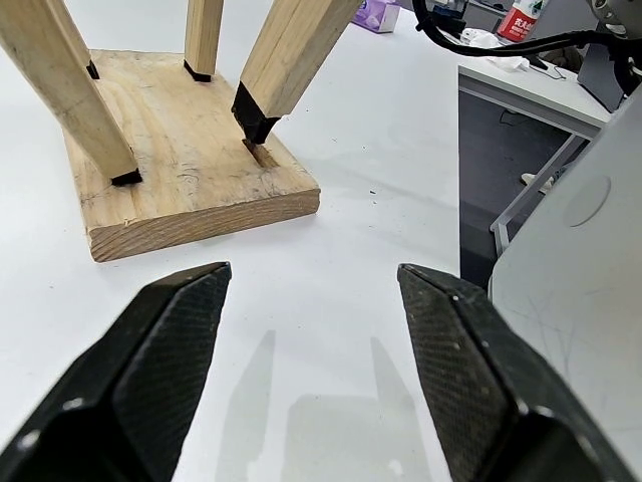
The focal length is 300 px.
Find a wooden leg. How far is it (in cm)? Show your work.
Position in the image: (302, 30)
Edges: (258, 39), (313, 75)
Size in pixels = √((313 − 258)² + (75 − 39)²) = 66 px
Physical size ≈ 3.5 cm
Distance = focal length × physical size ÷ size in pixels = 300 × 3.5 ÷ 66 = 15.9 cm
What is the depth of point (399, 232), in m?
0.237
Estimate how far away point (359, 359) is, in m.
0.160
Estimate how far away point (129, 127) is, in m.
0.208
